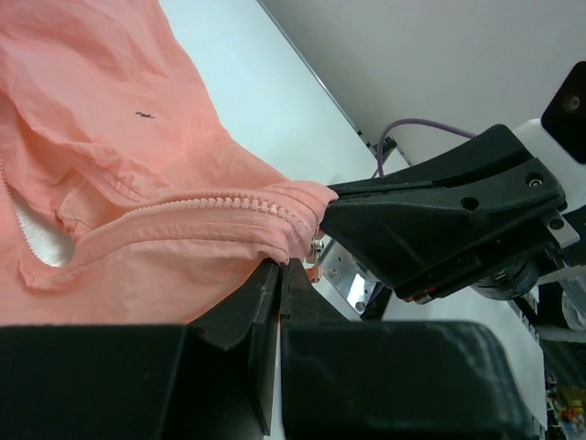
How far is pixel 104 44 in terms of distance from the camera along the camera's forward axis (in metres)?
0.338

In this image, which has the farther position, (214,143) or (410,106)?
(410,106)

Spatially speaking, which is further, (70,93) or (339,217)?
(70,93)

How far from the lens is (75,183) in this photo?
11.55 inches

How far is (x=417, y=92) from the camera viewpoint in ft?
2.231

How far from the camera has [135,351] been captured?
33 mm

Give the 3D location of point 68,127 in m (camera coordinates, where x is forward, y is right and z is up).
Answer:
(0.285, -0.183, 0.078)

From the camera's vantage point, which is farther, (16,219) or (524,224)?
(16,219)

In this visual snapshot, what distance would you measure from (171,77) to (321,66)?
42.5 centimetres

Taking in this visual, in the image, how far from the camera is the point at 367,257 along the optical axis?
202 millimetres

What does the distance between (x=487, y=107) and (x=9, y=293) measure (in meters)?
0.725

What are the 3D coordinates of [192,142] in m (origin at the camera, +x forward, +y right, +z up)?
(0.392, -0.113, 0.090)

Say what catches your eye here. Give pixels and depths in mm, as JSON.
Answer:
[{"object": "zipper teeth", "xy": [222, 203], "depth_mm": 142}]

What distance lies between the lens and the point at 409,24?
0.623 metres

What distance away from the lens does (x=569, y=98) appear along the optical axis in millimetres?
185

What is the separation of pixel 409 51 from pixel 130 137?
21.10 inches

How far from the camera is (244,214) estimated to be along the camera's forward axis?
0.460ft

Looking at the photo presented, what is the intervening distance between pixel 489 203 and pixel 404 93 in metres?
0.587
